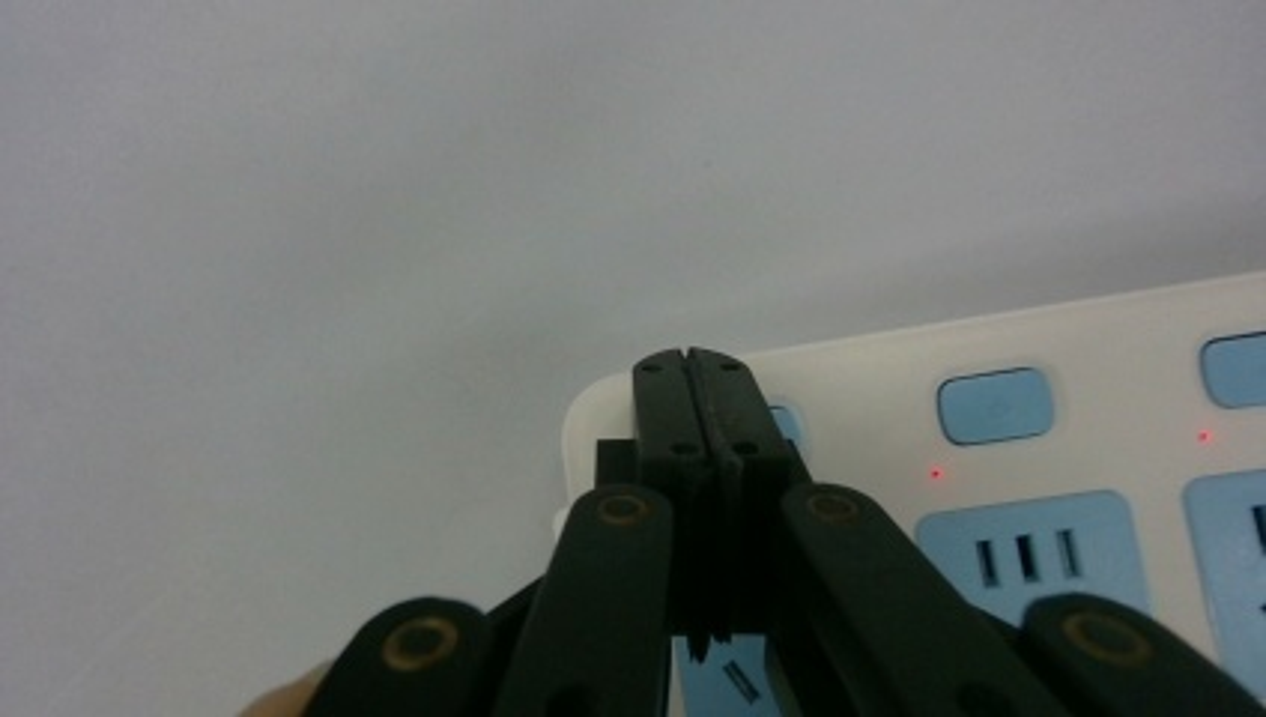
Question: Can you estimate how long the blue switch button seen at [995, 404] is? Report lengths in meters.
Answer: My estimate is 0.019 m.

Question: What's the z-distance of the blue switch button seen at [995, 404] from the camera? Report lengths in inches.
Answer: That's 4.2 in.

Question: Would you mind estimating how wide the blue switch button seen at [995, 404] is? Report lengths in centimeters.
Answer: Roughly 1.1 cm.

